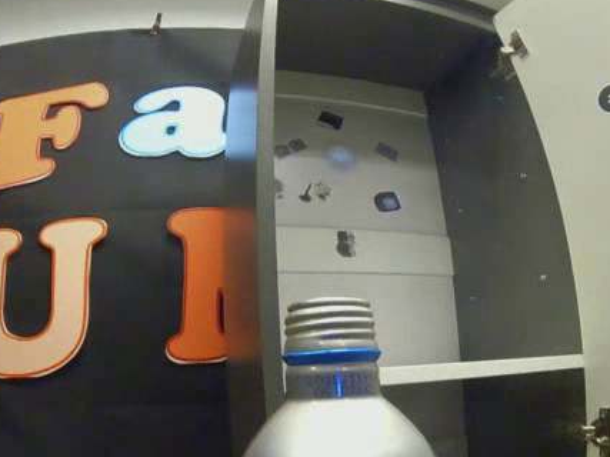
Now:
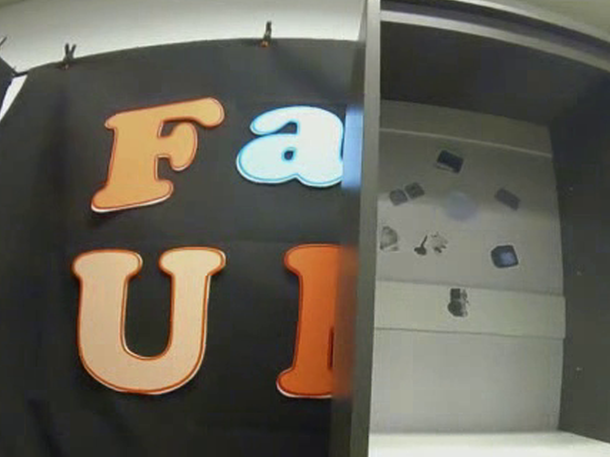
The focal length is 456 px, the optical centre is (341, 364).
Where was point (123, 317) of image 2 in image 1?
[2, 298]
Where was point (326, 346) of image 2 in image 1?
[215, 308]
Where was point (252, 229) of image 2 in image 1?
[134, 200]
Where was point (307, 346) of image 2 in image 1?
[195, 309]
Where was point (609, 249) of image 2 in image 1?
[488, 183]
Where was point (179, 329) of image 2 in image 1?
[61, 303]
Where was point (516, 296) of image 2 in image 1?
[401, 237]
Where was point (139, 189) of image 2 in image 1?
[21, 168]
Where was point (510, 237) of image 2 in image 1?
[391, 185]
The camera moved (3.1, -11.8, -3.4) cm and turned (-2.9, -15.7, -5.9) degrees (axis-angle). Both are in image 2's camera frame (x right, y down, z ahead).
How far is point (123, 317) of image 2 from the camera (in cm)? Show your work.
Match in image 1: (2, 298)
Lens distortion: too large to triangulate
Depth ~ 77.7 cm
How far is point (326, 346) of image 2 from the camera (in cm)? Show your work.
Match in image 1: (215, 308)
Lens distortion: too large to triangulate
Depth ~ 76.3 cm
